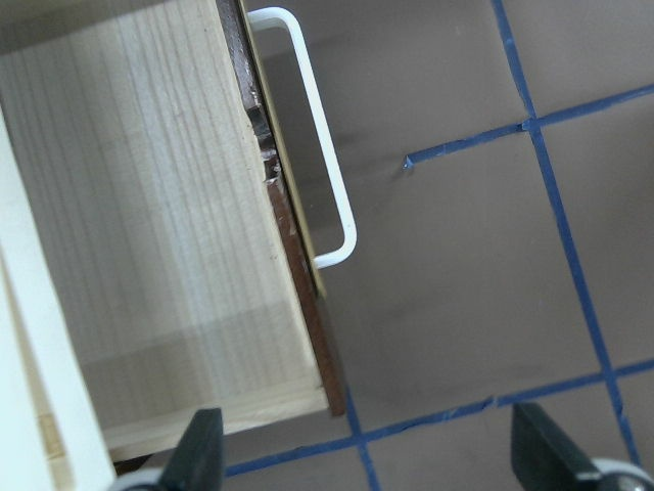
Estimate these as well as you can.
[request] How deep is the white bar handle relative to the fingertips, in the gripper's pointing direction?
[reply] 0.157 m
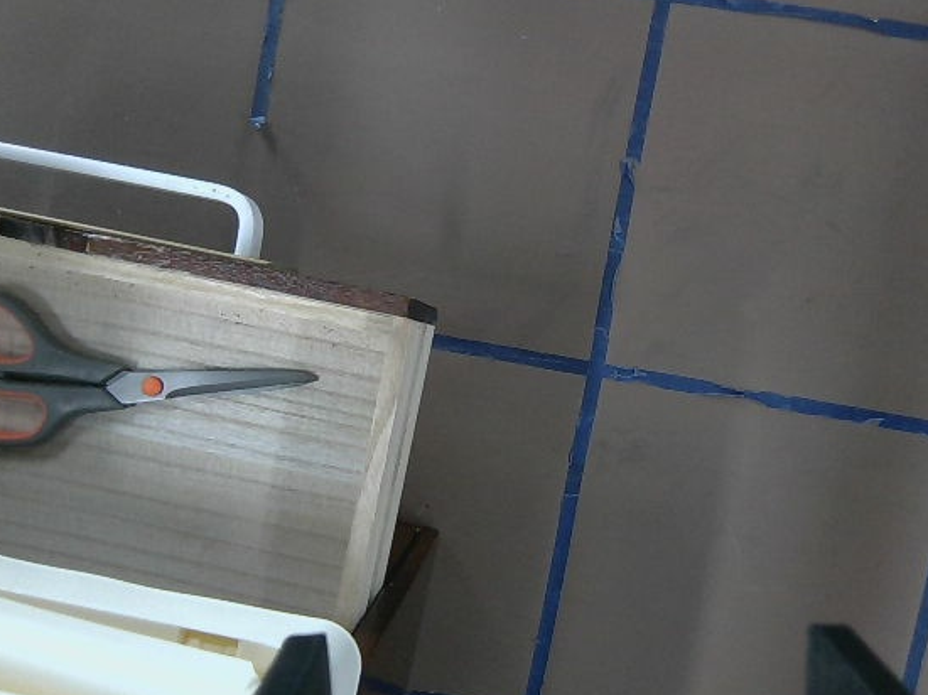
[request] How deep is the scissors relative to the fingertips, in the gripper's pointing direction?
[reply] 0.240 m
